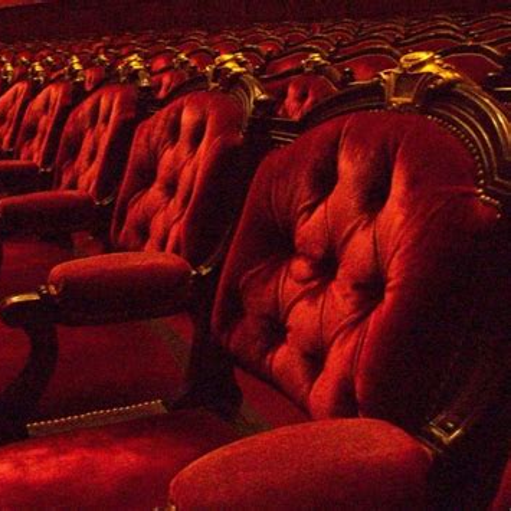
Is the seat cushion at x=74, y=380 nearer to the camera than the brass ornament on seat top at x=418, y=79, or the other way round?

brass ornament on seat top

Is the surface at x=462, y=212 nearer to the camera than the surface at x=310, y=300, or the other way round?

surface at x=462, y=212

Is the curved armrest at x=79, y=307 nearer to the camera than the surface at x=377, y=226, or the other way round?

surface at x=377, y=226

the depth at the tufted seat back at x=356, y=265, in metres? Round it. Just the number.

1.5

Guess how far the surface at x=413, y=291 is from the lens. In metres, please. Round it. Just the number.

1.4

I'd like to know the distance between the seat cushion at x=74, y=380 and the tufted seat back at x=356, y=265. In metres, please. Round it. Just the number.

0.6

